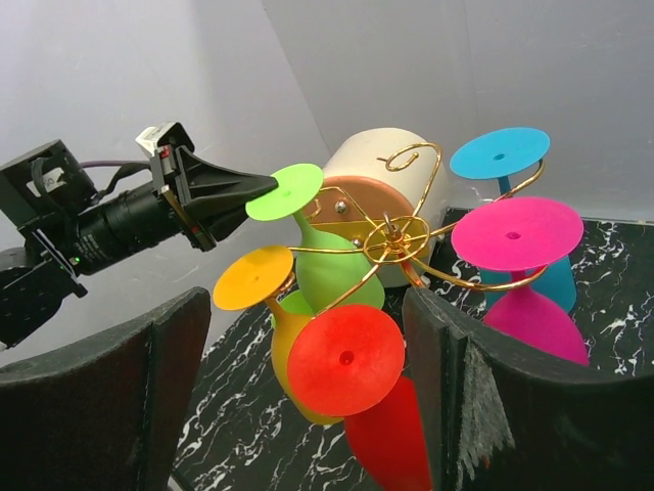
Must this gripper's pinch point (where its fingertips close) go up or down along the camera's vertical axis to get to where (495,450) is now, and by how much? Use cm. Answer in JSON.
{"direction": "down", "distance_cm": 2.1}

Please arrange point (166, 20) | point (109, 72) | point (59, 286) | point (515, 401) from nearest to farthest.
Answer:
1. point (515, 401)
2. point (59, 286)
3. point (109, 72)
4. point (166, 20)

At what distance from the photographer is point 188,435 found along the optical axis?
679mm

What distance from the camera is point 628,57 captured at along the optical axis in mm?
543

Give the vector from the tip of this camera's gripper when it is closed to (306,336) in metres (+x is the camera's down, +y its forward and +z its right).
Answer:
(0.040, 0.113, -0.006)

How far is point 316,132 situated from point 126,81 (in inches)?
17.54

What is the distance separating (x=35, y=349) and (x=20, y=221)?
1.397ft

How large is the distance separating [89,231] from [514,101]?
0.661 metres

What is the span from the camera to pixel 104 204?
1.214ft

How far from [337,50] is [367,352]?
743mm

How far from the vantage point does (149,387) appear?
0.094m

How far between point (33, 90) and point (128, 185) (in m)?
0.190

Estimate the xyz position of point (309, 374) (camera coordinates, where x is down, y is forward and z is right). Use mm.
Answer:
(76, 244, -11)

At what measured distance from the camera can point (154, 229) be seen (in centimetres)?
37.3

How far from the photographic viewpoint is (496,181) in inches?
31.50

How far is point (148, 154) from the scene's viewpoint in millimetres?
406

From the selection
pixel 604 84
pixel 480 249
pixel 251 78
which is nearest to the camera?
pixel 480 249

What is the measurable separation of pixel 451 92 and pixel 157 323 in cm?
75.5

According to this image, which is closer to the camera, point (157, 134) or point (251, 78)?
point (157, 134)

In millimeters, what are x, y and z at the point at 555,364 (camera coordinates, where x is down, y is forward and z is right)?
(21, 74, 42)

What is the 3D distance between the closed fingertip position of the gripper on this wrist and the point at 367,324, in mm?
114

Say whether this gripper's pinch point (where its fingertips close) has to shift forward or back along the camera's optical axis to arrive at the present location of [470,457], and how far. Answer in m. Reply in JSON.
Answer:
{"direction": "back", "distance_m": 0.064}

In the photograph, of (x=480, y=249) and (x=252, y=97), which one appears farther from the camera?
(x=252, y=97)

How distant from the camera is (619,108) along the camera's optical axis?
58.8 centimetres

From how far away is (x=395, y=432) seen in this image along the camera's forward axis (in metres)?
0.281

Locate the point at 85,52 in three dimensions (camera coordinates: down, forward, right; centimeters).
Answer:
(-31.4, 63.5, -38.7)
